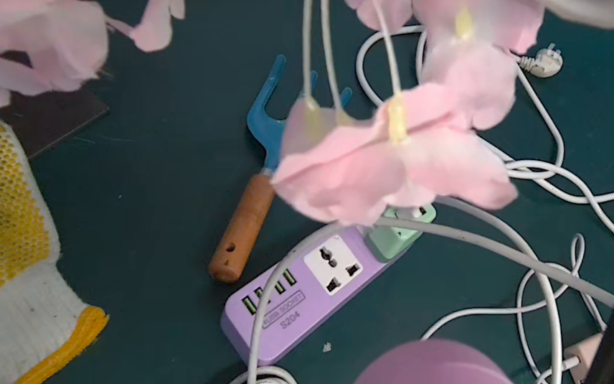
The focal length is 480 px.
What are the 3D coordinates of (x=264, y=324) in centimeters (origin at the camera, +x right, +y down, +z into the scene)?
(-2.2, 7.9, 33.7)

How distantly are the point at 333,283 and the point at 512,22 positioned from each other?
0.276 metres

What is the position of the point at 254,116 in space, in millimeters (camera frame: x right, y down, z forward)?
(-38, -60, 426)

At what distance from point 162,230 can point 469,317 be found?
0.245 meters

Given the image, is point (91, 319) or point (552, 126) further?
point (552, 126)

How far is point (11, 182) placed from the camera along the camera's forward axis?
371 mm

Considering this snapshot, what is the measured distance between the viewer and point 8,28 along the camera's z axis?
12.9 centimetres

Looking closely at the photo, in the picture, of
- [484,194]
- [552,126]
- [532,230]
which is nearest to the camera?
[484,194]

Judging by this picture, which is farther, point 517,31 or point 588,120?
point 588,120

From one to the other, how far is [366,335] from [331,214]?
29.1 cm

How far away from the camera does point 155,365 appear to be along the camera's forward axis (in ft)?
1.140

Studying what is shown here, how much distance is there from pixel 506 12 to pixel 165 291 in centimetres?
31.4

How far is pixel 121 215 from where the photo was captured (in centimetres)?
38.4

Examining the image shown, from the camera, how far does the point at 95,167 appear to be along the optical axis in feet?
1.291

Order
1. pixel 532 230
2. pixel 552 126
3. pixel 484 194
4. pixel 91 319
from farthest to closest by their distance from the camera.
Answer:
pixel 552 126, pixel 532 230, pixel 91 319, pixel 484 194

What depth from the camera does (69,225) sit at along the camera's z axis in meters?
0.374

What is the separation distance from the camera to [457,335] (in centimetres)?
38.7

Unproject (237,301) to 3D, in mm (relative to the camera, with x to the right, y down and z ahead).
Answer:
(-39, 65, 342)

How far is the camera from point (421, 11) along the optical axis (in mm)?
111

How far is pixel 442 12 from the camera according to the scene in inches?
4.17

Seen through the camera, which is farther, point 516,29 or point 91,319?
point 91,319

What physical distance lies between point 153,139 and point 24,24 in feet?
0.943

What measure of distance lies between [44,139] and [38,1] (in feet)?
0.984
